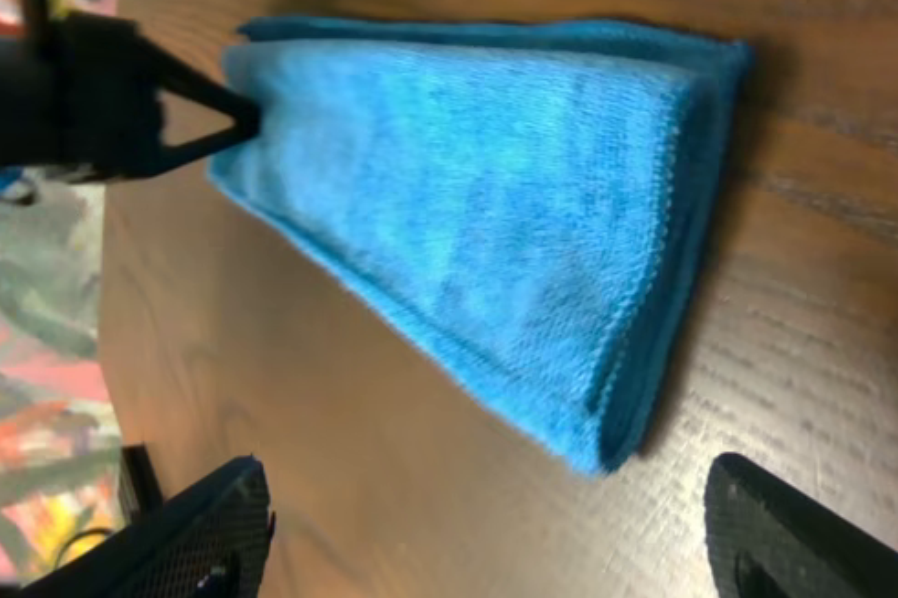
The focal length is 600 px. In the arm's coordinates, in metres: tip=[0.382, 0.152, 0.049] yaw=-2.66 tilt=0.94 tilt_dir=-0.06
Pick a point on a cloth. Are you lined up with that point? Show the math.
Cloth: pixel (478, 161)
Spot straight below the gripper: (689, 438)
Offset right in the image ≈ -0.061 m
Offset up in the image ≈ 0.070 m
Image right, in the arm's axes = (cos(yaw), sin(yaw)) = (cos(-2.66), sin(-2.66)) = (-0.886, -0.463)
Image up, in the arm's axes = (-sin(yaw), cos(yaw)) = (0.463, -0.886)
Move = offset right * image right + offset up * image up = -0.061 * (-0.886, -0.463) + 0.070 * (0.463, -0.886) = (0.086, -0.034) m
New position = tip + move = (0.382, 0.152) + (0.086, -0.034) = (0.468, 0.118) m
Distance to move = sqrt(0.086^2 + (-0.034)^2) = 0.092 m
Lined up (within 0.02 m)? 0.092 >= 0.02, so no
